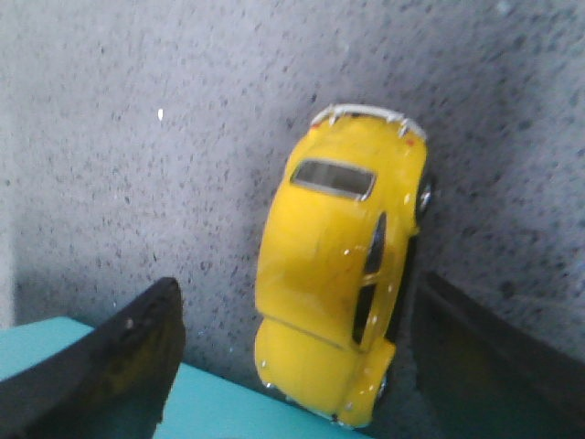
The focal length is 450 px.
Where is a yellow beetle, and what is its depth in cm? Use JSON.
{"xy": [352, 196], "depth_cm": 13.1}
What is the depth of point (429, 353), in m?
0.103
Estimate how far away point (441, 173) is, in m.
0.151
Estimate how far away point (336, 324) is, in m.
0.134
